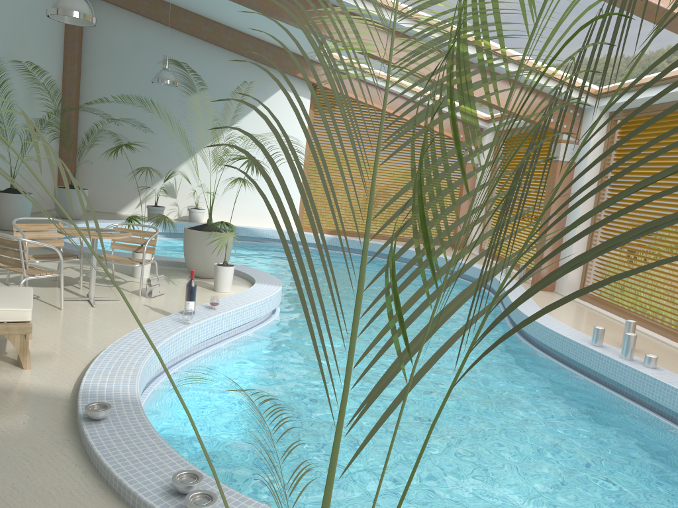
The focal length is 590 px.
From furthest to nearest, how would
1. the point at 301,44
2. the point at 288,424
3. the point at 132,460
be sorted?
the point at 301,44
the point at 288,424
the point at 132,460

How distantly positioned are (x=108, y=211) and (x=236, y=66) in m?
4.69

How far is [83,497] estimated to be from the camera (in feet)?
8.77

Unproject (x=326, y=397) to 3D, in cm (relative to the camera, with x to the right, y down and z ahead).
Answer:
(-11, 119, 485)

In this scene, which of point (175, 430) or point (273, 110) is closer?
point (175, 430)

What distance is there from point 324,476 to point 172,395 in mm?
1561

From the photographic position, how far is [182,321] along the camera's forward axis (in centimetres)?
541

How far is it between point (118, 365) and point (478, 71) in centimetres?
372

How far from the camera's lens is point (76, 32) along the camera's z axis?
13334 mm

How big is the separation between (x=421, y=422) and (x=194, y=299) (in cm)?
244

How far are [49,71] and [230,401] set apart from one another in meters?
11.1

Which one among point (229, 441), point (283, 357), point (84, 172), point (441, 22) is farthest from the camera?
point (84, 172)

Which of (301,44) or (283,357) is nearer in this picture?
(283,357)

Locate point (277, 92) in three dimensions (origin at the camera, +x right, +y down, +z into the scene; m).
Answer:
(-1.48, -3.92, 14.23)

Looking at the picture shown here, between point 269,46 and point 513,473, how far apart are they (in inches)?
473

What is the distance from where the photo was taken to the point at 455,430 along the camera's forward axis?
4505 millimetres

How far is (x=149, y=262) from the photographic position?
667 cm

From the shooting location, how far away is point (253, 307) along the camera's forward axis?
6.46m

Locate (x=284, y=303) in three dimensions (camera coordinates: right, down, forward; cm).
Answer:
(-75, 68, 805)

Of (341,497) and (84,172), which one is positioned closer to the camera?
(341,497)

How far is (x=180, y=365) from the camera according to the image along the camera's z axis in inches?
205

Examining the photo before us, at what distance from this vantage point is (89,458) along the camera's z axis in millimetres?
3002

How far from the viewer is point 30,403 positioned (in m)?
3.56
